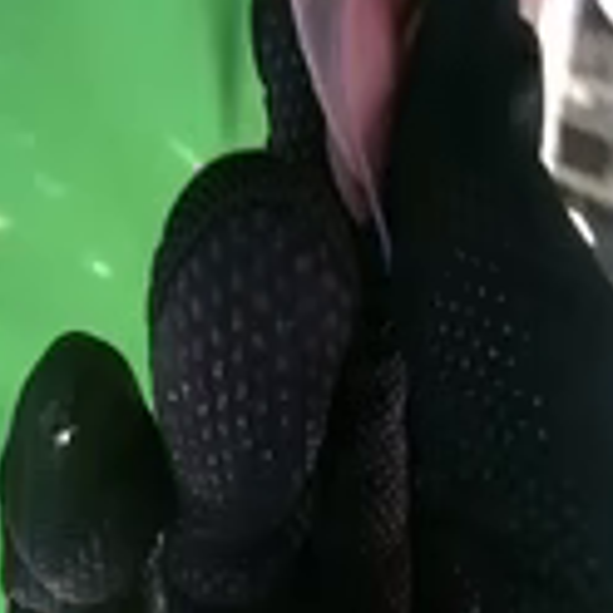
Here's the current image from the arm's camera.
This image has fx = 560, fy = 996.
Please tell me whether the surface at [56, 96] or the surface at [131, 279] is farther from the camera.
surface at [131, 279]

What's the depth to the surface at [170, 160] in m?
1.21

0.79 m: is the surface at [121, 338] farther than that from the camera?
yes

